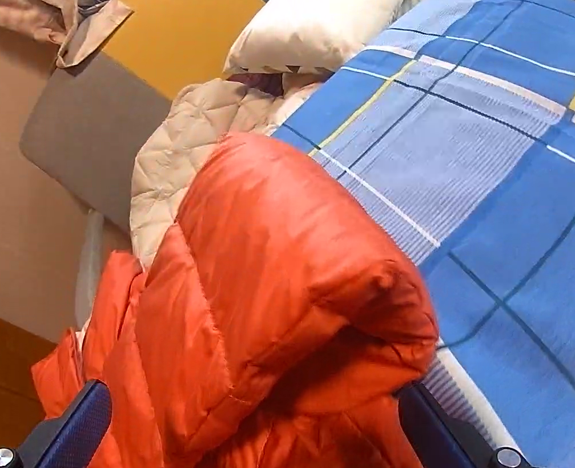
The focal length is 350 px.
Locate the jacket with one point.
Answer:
[268,304]

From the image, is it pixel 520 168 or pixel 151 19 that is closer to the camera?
pixel 520 168

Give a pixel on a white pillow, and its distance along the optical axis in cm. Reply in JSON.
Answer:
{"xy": [337, 7], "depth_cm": 52.2}

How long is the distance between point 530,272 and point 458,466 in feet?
0.353

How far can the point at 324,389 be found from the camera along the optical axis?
137mm

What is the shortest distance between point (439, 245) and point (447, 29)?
23.5 centimetres

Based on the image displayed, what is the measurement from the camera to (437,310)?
0.158 meters

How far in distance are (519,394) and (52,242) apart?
148.9cm

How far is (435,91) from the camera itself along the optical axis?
0.239 metres

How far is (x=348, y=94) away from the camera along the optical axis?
310mm

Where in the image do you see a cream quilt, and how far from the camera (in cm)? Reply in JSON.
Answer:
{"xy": [171, 156], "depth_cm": 71.7}

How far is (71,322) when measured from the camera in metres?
1.371

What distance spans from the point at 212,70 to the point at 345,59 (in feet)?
1.496

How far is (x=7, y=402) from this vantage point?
951mm

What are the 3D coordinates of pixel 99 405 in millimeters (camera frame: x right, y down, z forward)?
(-59, 53, 89)

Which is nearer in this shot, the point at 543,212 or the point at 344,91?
the point at 543,212

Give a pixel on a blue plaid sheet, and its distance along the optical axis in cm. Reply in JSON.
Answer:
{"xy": [542, 190], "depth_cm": 15.0}

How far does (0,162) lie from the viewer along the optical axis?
0.957 m

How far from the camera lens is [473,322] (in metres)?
0.142

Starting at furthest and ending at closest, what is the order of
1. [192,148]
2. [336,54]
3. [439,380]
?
1. [192,148]
2. [336,54]
3. [439,380]

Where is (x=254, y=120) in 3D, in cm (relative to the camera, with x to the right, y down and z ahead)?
(-6.5, -24.3, 71.9)
